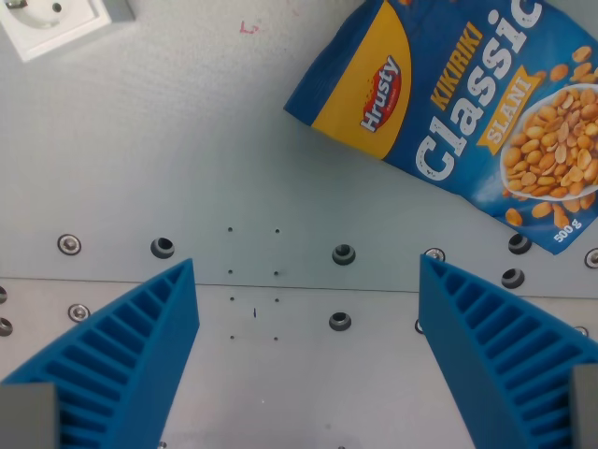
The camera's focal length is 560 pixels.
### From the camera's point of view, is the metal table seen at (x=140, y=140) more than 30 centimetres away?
yes

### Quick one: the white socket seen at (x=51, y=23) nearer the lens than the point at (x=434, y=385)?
yes

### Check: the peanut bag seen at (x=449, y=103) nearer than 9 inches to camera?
no

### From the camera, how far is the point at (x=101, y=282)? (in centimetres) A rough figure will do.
45 centimetres, roughly.

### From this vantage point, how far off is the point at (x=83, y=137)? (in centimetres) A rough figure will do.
Somewhere near 40 centimetres.

